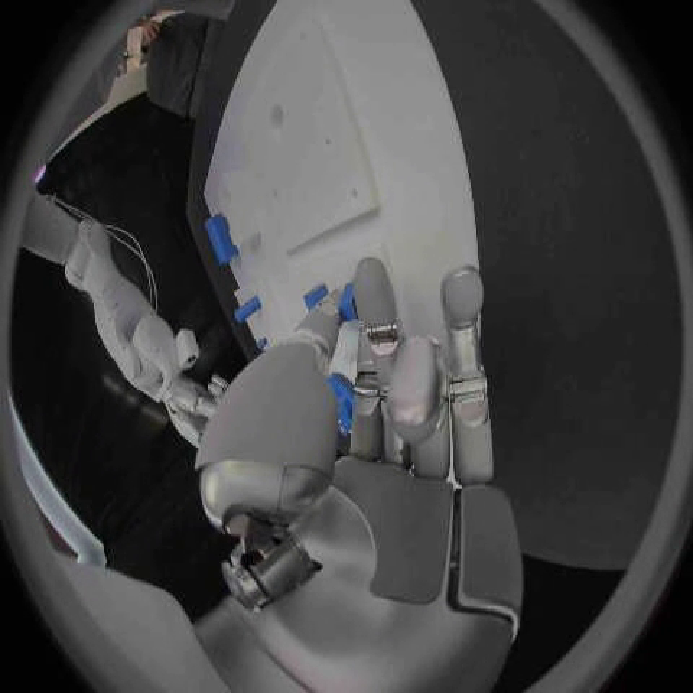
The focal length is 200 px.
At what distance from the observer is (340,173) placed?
9.5 cm

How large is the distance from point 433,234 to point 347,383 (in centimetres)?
13.8

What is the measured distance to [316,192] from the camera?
11.1cm

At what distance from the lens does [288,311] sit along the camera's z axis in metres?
0.211

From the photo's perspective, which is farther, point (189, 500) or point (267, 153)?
point (189, 500)

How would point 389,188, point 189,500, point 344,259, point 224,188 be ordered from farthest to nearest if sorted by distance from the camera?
point 189,500 > point 224,188 > point 344,259 > point 389,188

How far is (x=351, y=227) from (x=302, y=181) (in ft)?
0.146

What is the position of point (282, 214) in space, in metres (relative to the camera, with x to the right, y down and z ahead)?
(-0.054, -0.087, 0.142)

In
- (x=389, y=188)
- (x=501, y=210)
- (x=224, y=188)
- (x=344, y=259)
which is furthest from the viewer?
(x=224, y=188)

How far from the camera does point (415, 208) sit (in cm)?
8.8

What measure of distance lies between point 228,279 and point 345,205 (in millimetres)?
343

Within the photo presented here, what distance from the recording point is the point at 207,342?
35.58 inches

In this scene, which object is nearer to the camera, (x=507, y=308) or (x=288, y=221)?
(x=507, y=308)

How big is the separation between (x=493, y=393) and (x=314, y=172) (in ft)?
0.534

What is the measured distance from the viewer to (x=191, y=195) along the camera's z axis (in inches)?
12.66

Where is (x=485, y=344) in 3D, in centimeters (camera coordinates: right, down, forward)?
(8.1, -0.1, 9.9)

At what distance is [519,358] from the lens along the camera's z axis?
8.5cm

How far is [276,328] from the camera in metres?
0.251

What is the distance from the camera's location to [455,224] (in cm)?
8.0

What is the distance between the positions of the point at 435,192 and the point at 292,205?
10.2 cm

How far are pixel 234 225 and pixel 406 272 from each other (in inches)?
8.51

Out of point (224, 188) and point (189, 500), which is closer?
point (224, 188)

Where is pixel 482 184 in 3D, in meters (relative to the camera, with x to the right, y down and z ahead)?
(0.062, -0.060, 0.065)
